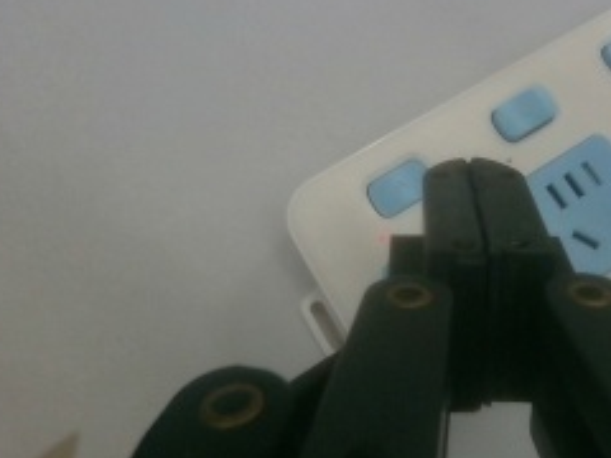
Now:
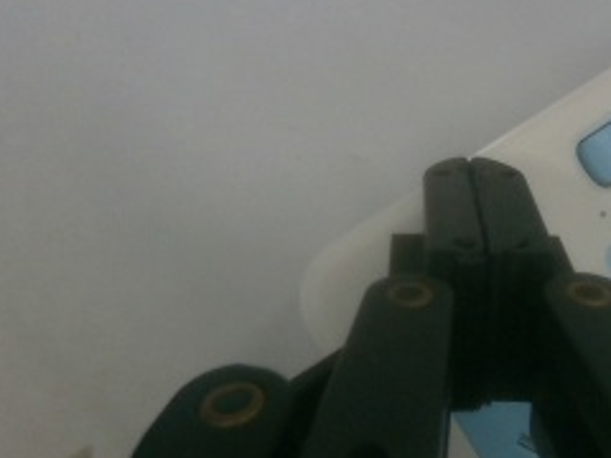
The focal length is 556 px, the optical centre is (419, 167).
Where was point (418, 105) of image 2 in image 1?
[383, 100]
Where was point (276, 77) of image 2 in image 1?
[276, 78]
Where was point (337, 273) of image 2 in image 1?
[315, 199]
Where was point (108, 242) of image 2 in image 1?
[142, 196]
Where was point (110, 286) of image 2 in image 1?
[143, 229]
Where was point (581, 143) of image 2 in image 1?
[494, 112]
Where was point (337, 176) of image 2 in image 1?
[320, 151]
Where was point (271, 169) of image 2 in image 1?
[269, 144]
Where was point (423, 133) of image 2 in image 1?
[387, 120]
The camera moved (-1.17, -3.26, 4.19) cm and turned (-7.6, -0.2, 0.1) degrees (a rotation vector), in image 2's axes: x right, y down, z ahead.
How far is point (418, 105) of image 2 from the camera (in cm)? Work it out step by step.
In image 1: (383, 100)
Lens distortion: small
Corrected for the turn = (383, 100) rotated by (7.6, 0.2, -0.1) degrees = (384, 24)
Disparity in y = 24 − 105 = -81 px
Pixels from centre = 24 − 167 = -143 px
Depth = (focal length × move down − pixels from centre × move ahead) / disparity = (556 × (-3.26) − (-143) × 4.19) / (-81) = (-1812.56 − (-599.17)) / (-81) = -1213.39 / (-81) = 15.0 cm
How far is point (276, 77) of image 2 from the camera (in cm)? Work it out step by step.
In image 1: (276, 78)
Lens distortion: small
Corrected for the turn = (276, 78) rotated by (7.6, 0.2, -0.1) degrees = (273, 1)
Disparity in y = 1 − 77 = -76 px
Pixels from centre = 1 − 167 = -166 px
Depth = (focal length × move down − pixels from centre × move ahead) / disparity = (556 × (-3.26) − (-166) × 4.19) / (-76) = (-1812.56 − (-695.54)) / (-76) = -1117.02 / (-76) = 14.7 cm
